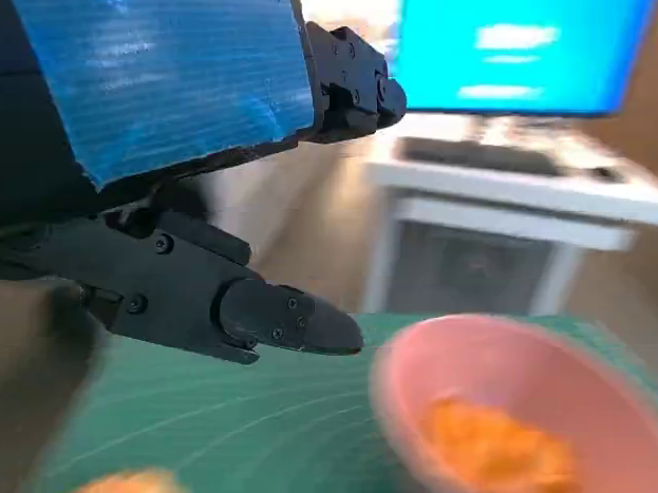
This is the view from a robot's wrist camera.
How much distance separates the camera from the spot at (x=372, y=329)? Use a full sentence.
The range from the camera to the spot at (x=372, y=329) is 494 mm.

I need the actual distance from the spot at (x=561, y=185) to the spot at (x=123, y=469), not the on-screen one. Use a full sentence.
Taking depth into account, the spot at (x=561, y=185) and the spot at (x=123, y=469) are 1027 mm apart.

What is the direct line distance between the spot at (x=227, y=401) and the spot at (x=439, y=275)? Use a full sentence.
A straight line from the spot at (x=227, y=401) to the spot at (x=439, y=275) would be 1068 mm long.

